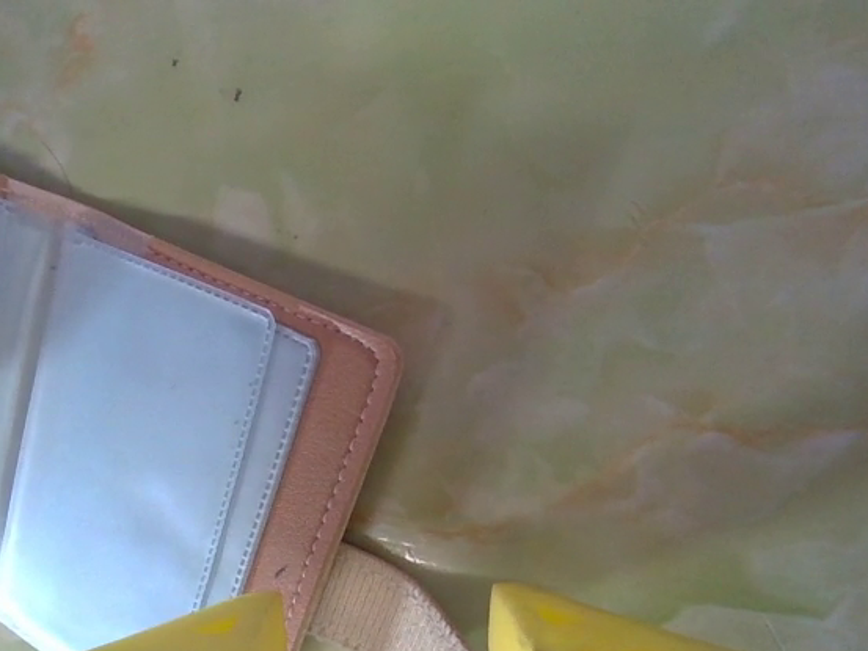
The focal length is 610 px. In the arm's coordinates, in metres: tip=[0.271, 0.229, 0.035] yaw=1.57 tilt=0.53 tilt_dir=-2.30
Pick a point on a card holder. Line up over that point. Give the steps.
Card holder: at (167, 454)
Going straight down, the gripper lands at: (435, 560)
Offset right in the picture ≈ -0.053 m
Offset up in the picture ≈ 0.019 m
Picture right, in the arm's axes = (cos(yaw), sin(yaw)) = (cos(1.57), sin(1.57)) = (0.001, 1.000)
Picture up, in the arm's axes = (-sin(yaw), cos(yaw)) = (-1.000, 0.001)
Move = offset right * picture right + offset up * picture up = -0.053 * (0.001, 1.000) + 0.019 * (-1.000, 0.001) = (-0.019, -0.053) m
New position = tip + move = (0.271, 0.229) + (-0.019, -0.053) = (0.252, 0.176) m
Distance to move = sqrt((-0.019)^2 + (-0.053)^2) = 0.056 m
Lined up already (within 0.02 m)? 0.056 >= 0.02, so no
